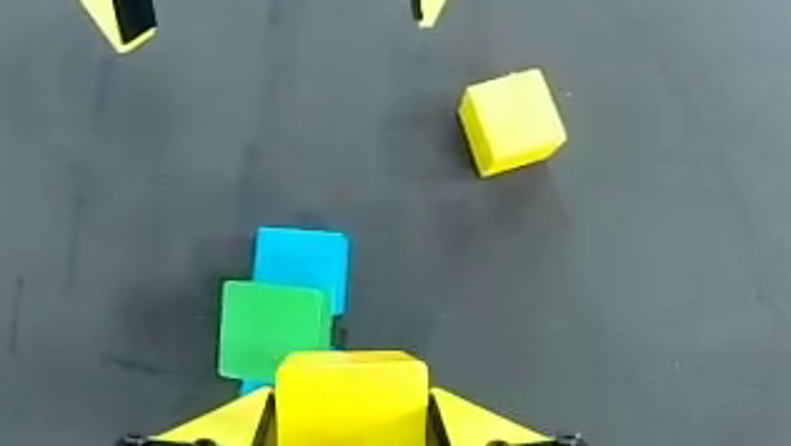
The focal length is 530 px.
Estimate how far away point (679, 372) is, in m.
0.189
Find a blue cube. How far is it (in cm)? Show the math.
Location: (306, 259)
Edges: (254, 265), (346, 274)
Span in pixels = √((346 − 254)² + (274 − 265)²) = 92 px
Real span ≈ 3.3 cm
Distance from the camera = focal length × real span ÷ span in pixels = 530 × 3.3 ÷ 92 = 19.0 cm
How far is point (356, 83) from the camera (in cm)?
22.6
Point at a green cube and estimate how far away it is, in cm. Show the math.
Location: (266, 321)
Edges: (222, 328), (329, 339)
Span in pixels = √((329 − 222)² + (339 − 328)²) = 108 px
Real span ≈ 3.3 cm
Distance from the camera = focal length × real span ÷ span in pixels = 530 × 3.3 ÷ 108 = 16.2 cm
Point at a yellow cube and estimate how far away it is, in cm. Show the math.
Location: (511, 124)
Edges: (497, 78), (525, 163)
Span in pixels = √((525 − 497)² + (163 − 78)²) = 89 px
Real span ≈ 3.4 cm
Distance from the camera = focal length × real span ÷ span in pixels = 530 × 3.4 ÷ 89 = 20.2 cm
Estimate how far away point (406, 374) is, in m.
0.100
